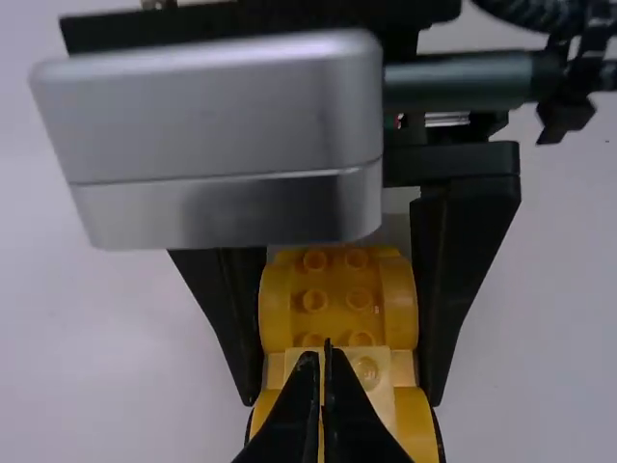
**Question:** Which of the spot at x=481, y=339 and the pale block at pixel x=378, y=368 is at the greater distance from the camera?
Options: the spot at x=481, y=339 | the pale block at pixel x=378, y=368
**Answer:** the spot at x=481, y=339

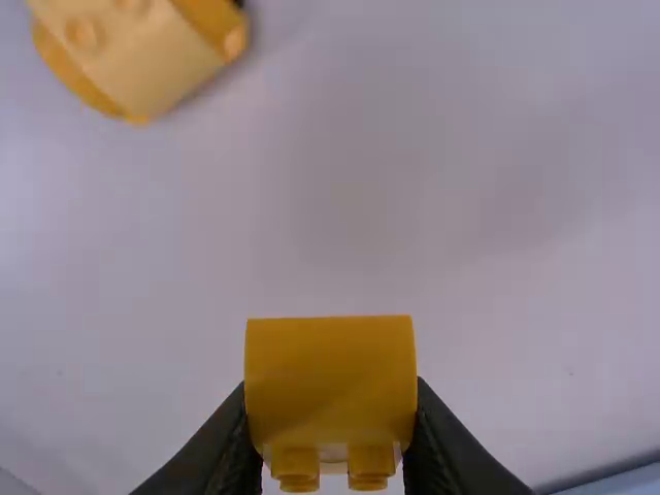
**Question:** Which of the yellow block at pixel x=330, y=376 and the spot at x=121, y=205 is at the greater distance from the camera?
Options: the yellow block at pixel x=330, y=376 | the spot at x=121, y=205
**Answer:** the spot at x=121, y=205

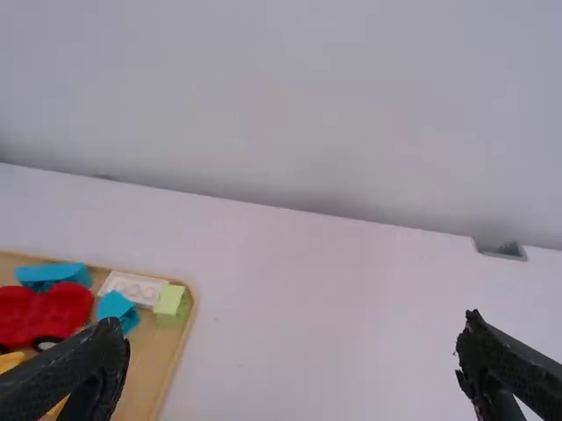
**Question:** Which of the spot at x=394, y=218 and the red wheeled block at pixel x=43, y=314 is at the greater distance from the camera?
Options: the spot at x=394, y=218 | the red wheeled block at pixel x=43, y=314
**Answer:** the spot at x=394, y=218

